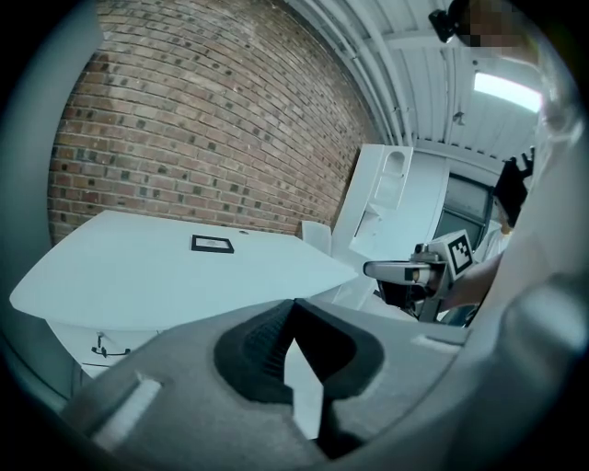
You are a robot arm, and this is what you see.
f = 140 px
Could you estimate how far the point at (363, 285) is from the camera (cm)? 124.8 centimeters
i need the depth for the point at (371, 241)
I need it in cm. 189.1 centimeters
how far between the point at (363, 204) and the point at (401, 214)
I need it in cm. 129.3 centimeters
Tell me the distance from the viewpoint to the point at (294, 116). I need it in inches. 30.6 inches
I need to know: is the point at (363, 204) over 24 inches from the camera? yes
